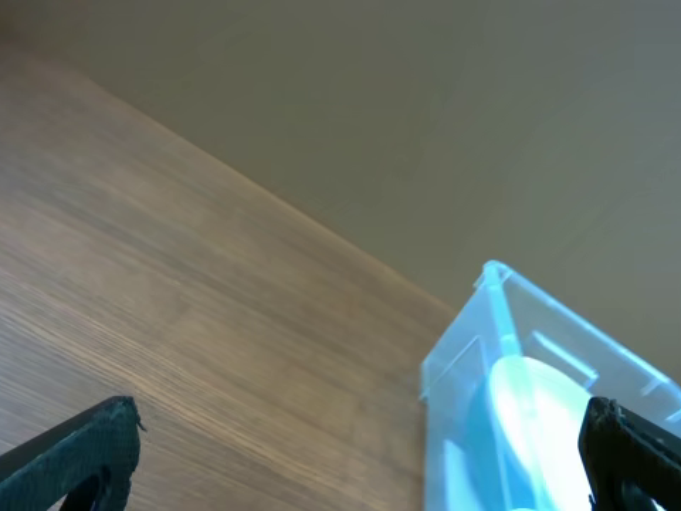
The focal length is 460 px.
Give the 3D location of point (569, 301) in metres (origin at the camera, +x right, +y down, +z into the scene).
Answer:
(0.327, 0.066, 0.639)

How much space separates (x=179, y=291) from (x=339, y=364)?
155mm

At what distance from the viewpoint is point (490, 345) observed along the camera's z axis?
1.186 ft

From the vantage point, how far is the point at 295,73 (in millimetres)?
556

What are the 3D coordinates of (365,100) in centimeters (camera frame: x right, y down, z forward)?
(3.0, -18.8, 55.7)

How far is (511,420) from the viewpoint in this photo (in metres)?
0.27

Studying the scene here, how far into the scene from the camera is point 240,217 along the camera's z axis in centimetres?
53.2

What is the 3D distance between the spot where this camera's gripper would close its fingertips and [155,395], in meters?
0.24

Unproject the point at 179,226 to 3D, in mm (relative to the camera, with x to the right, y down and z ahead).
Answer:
(-156, -28, 456)

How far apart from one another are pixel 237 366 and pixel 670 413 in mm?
450

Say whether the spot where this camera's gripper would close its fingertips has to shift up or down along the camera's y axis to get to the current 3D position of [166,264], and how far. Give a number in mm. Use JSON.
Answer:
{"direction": "up", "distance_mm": 26}

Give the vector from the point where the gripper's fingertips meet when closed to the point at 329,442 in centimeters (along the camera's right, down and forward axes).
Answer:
(-1.1, 10.7, 25.3)

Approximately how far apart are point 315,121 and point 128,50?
24.3cm

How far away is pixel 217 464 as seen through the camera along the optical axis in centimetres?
28.5

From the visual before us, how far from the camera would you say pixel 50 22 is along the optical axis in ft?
1.87

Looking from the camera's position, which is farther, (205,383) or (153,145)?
(153,145)

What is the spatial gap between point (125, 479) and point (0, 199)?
1.152 feet

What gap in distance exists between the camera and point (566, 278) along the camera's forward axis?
624 mm

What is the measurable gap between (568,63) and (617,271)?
29.0cm

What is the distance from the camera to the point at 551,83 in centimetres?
51.0

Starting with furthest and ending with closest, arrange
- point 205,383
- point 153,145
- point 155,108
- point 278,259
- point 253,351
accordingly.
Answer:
point 155,108
point 153,145
point 278,259
point 253,351
point 205,383

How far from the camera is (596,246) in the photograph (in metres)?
0.59

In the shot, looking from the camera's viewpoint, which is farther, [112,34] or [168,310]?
[112,34]

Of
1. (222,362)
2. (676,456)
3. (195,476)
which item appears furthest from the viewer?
(222,362)

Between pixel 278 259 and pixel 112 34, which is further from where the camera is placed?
pixel 112 34

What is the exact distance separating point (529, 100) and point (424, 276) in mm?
267

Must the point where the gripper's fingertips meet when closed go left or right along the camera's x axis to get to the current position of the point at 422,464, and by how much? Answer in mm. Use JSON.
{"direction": "right", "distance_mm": 65}
